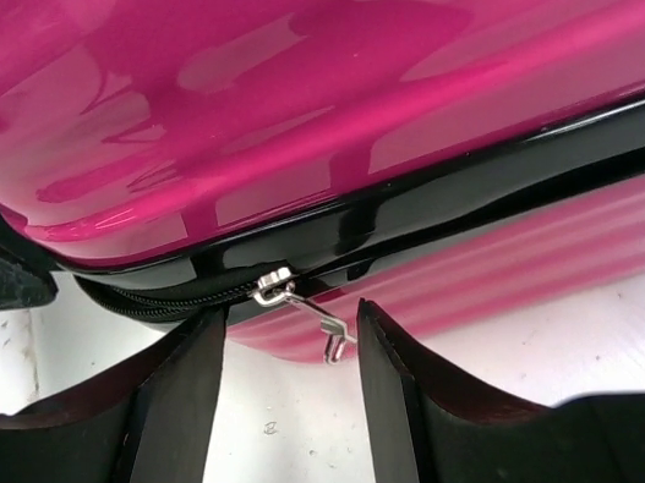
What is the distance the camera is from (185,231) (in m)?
0.122

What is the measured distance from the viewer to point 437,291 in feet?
0.605

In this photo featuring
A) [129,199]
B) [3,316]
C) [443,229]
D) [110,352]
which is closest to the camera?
[129,199]

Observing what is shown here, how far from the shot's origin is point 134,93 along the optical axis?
0.296 ft

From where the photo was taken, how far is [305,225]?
123 mm

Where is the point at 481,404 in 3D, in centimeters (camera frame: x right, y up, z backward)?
(2.3, -2.4, -7.1)

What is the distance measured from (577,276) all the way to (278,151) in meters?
0.149

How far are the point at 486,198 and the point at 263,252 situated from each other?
60 millimetres

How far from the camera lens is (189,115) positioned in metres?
0.096

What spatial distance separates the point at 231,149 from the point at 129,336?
249 millimetres

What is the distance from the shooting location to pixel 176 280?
5.42 inches

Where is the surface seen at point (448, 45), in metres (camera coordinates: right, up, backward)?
(0.023, 0.036, -0.088)

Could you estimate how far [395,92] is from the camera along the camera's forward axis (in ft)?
0.311

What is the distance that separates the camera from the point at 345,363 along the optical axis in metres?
0.242

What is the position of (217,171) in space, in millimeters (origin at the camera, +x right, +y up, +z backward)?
(-24, 16, -108)

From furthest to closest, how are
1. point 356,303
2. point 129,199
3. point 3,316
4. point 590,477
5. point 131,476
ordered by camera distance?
1. point 3,316
2. point 356,303
3. point 129,199
4. point 131,476
5. point 590,477

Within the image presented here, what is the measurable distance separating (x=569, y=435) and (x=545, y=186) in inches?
4.01

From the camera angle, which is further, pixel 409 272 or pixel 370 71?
pixel 409 272

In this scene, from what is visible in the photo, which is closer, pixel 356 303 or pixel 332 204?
pixel 332 204

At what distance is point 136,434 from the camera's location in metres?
0.072

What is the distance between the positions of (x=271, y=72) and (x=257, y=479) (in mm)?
210

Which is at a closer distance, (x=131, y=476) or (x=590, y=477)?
(x=590, y=477)

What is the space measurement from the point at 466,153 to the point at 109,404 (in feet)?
0.290
